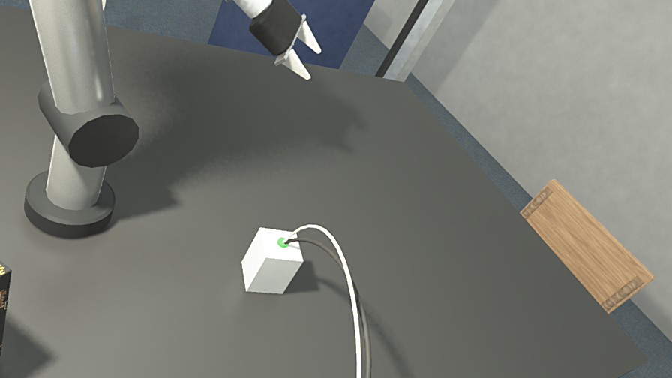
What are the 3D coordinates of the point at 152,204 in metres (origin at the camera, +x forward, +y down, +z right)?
(0.810, 0.025, -0.298)

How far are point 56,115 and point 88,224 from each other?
167 millimetres

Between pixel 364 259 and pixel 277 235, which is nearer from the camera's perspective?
pixel 277 235

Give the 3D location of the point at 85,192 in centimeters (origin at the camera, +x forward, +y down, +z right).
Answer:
(67.8, 0.5, -34.0)

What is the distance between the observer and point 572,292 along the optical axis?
121.9 centimetres

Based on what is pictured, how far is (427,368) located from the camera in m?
0.822

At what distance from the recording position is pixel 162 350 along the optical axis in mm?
638

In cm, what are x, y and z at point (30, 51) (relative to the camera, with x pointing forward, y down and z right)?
(95.1, -26.2, -58.2)

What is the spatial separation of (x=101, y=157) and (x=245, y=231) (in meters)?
0.292

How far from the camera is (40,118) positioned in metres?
0.835

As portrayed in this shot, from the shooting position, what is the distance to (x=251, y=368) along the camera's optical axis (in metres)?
0.677

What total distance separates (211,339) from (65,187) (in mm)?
280

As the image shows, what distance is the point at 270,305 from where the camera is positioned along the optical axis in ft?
2.524

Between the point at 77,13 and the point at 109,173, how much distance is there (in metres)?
0.373

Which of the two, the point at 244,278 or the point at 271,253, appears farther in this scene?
the point at 244,278

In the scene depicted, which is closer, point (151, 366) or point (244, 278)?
point (151, 366)

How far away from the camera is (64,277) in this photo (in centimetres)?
65.0

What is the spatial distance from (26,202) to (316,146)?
63.2cm

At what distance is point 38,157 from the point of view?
2.542 ft

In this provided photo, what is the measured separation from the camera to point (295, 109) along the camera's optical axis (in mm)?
1255

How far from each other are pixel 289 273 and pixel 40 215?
0.351m

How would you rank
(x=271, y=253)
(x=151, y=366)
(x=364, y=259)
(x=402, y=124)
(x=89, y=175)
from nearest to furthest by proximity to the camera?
(x=151, y=366), (x=89, y=175), (x=271, y=253), (x=364, y=259), (x=402, y=124)

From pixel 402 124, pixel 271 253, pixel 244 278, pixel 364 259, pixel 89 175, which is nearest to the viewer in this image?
pixel 89 175
